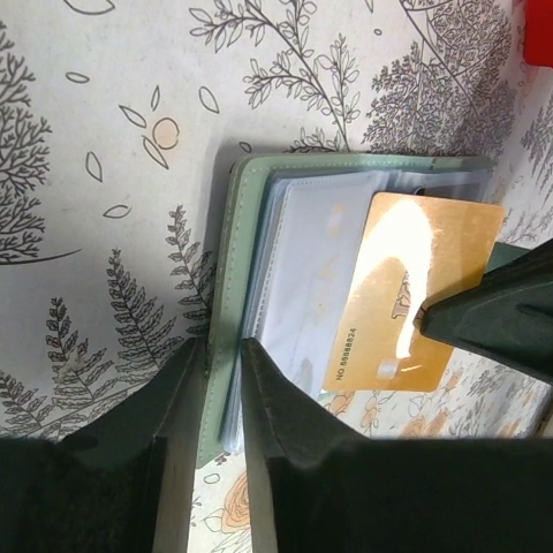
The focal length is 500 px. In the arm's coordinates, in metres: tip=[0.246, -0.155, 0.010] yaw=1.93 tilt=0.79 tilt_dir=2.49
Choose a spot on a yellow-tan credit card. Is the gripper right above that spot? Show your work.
Yellow-tan credit card: pixel (413, 294)
Going straight down, the gripper lands at: (218, 341)
Offset right in the picture ~ 0.085 m
Offset up in the picture ~ -0.007 m (as if seen from straight overhead; perspective puts the point's pixel above the landing spot)
Picture right, in the arm's axes = (cos(yaw), sin(yaw)) = (cos(1.93), sin(1.93)) = (-0.352, 0.936)
Picture up, in the arm's axes = (-sin(yaw), cos(yaw)) = (-0.936, -0.352)
Move = offset right * picture right + offset up * picture up = 0.085 * (-0.352, 0.936) + (-0.007) * (-0.936, -0.352) = (-0.023, 0.082) m
New position = tip + move = (0.246, -0.155) + (-0.023, 0.082) = (0.223, -0.073) m
Length of the move = sqrt((-0.023)**2 + 0.082**2) = 0.085 m
Lined up (within 0.02 m)? 0.085 >= 0.02, so no
